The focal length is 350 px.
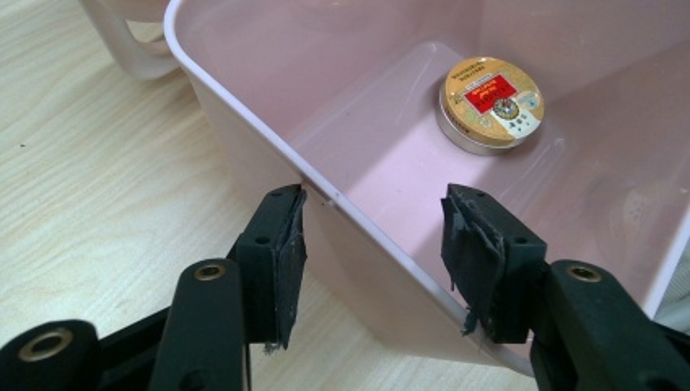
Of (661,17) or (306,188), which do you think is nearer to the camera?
(306,188)

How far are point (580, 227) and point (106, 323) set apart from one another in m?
0.284

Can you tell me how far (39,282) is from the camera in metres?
0.189

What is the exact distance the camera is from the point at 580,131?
0.814 ft

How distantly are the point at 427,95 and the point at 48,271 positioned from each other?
26.3cm

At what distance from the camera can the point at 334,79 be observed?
0.773 ft

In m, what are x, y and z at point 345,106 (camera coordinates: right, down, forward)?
(0.001, -0.063, 0.251)

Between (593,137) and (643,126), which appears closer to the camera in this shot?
(643,126)

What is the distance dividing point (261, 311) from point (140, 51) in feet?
0.673

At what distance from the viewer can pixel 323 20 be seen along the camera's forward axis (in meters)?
0.194

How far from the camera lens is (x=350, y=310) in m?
0.200

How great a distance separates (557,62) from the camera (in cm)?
23.5

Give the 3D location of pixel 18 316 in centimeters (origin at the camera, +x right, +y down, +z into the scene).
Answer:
(-16.9, 6.3, 18.2)

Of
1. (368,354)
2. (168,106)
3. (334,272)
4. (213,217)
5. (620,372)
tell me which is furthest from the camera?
(168,106)

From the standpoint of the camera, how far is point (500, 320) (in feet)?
0.247

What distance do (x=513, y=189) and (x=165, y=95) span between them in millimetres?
249

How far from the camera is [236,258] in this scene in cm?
7.3

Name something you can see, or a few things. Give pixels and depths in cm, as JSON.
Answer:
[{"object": "round gold-coloured metal tin", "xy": [490, 103], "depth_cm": 23.5}]
